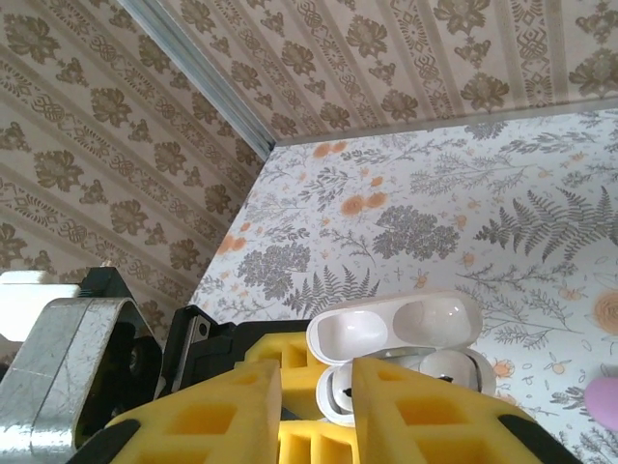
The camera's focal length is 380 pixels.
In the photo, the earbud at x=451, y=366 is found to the right of the gripper.
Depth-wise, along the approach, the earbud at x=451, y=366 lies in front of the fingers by 1.9 centimeters.
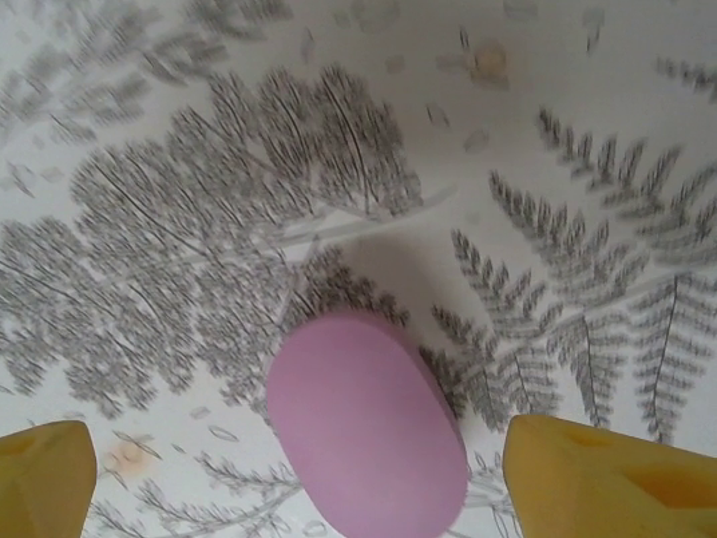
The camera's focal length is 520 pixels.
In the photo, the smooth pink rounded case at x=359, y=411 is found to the right of the gripper.
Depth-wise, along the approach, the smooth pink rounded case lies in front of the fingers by 2.2 centimeters.
